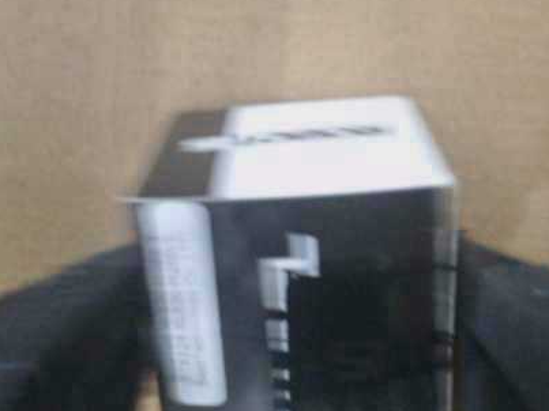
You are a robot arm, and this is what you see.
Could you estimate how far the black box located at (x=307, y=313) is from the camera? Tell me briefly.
Estimated at 5.0in.
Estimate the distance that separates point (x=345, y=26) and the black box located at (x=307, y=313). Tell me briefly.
Looks like 2.6in.
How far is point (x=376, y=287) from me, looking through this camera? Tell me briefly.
About 5.0in from the camera.
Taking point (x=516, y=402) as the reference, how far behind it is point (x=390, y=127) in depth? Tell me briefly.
Close to 1.1in.
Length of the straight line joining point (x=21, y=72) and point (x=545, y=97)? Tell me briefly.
Just about 4.0in.
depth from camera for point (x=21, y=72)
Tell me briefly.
It's roughly 6.9in from the lens.
